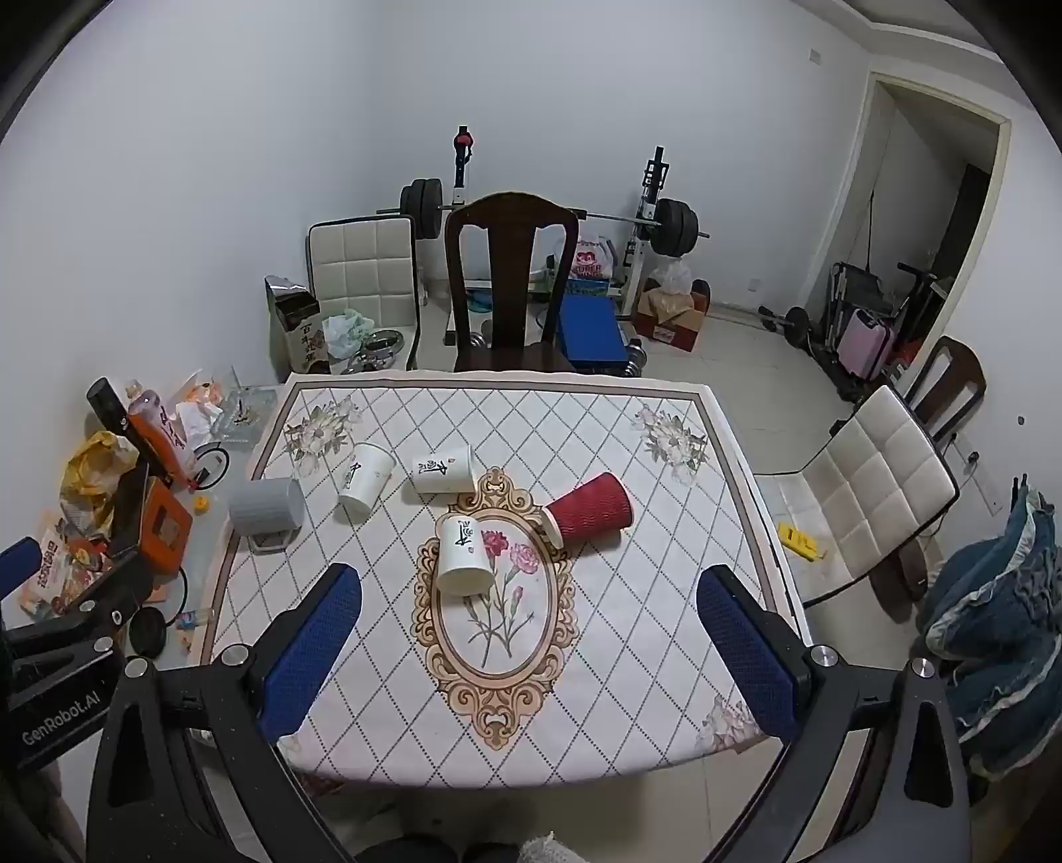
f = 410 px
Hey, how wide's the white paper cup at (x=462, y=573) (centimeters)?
6.0cm
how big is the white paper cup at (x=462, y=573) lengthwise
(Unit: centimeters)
10.6cm
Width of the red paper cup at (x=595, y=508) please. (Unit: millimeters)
70mm
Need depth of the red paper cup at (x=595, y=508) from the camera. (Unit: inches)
21.5in
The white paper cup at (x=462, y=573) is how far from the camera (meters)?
0.482m
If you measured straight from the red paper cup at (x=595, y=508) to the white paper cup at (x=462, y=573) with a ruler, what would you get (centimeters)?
19.6cm
